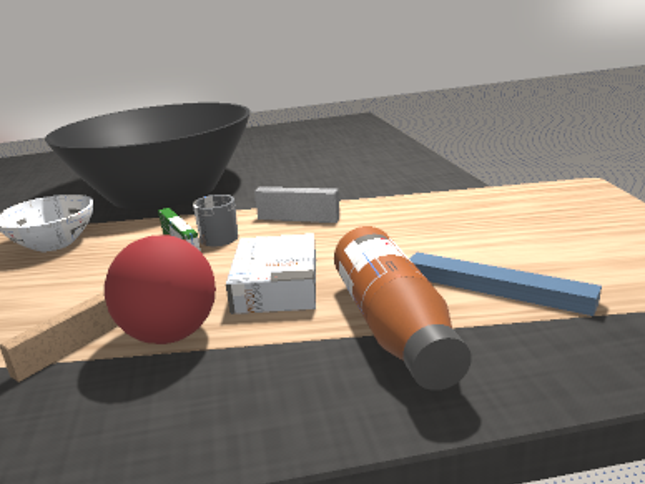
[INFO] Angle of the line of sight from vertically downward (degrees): 67
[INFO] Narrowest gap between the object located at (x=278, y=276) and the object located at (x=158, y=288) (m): 0.010
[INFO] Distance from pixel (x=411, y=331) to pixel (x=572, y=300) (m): 0.125
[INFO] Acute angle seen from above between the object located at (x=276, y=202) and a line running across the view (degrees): 17
